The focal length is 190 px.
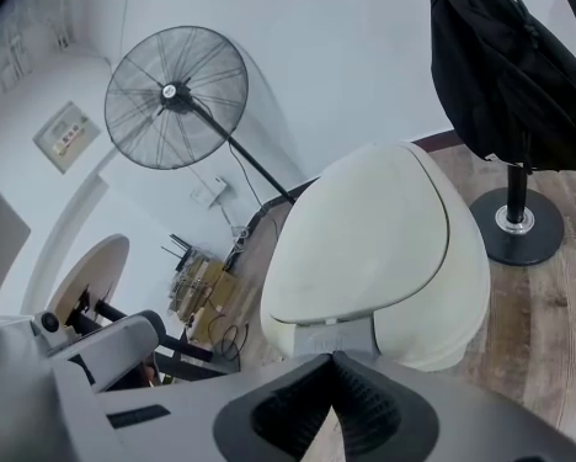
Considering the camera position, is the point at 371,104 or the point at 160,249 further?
the point at 160,249

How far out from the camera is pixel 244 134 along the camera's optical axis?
1405 millimetres

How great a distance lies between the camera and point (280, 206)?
192.7cm

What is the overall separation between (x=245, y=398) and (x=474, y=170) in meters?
0.938

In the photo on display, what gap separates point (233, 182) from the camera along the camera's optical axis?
6.461 ft

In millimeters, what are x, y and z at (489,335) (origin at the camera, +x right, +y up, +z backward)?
(446, -226, -226)

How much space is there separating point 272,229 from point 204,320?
921 mm

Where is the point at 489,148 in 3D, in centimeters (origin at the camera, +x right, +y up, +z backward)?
(30.7, 15.1, -18.6)

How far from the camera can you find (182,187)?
5.688ft

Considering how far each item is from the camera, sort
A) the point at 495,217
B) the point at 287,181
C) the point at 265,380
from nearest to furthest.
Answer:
the point at 265,380 → the point at 495,217 → the point at 287,181

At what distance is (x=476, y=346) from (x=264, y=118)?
1519mm

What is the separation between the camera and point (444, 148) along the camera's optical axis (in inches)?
28.12

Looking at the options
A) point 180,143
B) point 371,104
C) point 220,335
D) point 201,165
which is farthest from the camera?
point 201,165

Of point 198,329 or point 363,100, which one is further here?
point 198,329

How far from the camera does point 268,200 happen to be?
6.606 ft

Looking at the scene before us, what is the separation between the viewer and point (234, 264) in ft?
6.091

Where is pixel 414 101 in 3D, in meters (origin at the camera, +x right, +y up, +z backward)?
(0.547, 0.637, -0.677)

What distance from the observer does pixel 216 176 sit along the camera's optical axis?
1868 mm

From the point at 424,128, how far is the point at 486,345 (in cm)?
96.3

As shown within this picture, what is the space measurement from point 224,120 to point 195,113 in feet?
0.623

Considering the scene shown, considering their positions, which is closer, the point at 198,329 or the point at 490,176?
the point at 490,176

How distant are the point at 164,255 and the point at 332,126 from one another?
5.613ft

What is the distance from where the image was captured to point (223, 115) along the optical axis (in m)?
0.997
